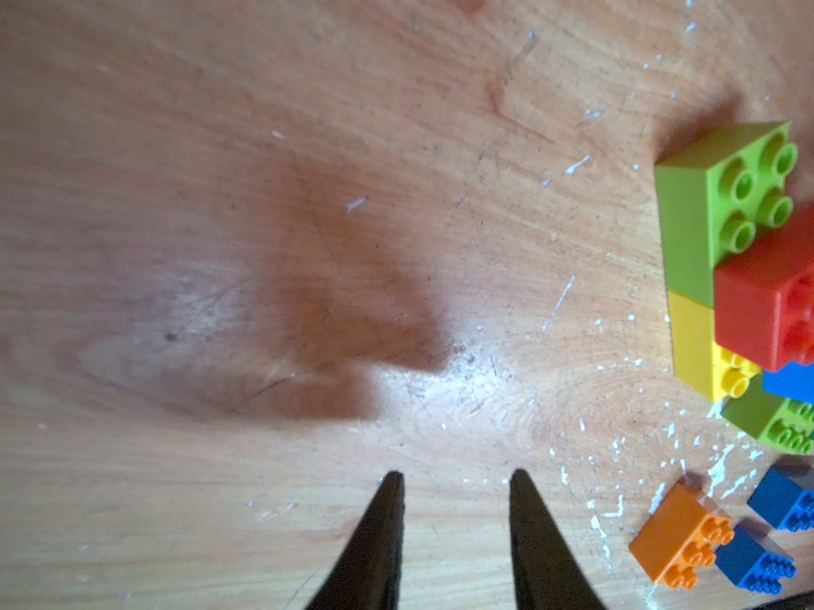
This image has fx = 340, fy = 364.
Can you tell me whether the orange brick at 672,547 is within 22 cm of the gripper's fingertips in a straight line?
yes
Seen in this image, does the gripper lie right or left of the yellow brick at 717,373?
left
The yellow brick at 717,373 won't move. To reach it, does the orange brick at 672,547 go up or down in the image?
up
